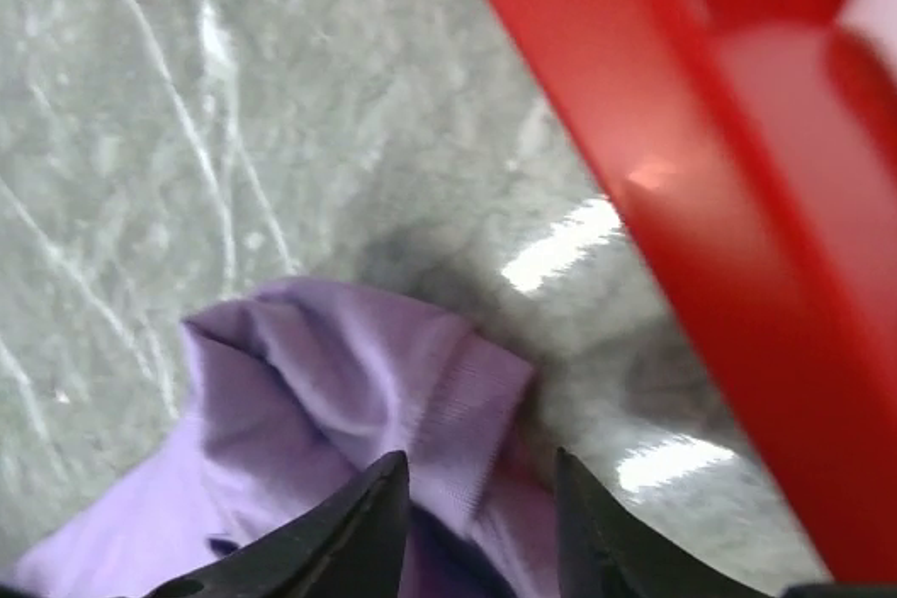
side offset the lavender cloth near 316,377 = 0.038 m left
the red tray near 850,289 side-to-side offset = 0.033 m right
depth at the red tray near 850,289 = 0.053 m
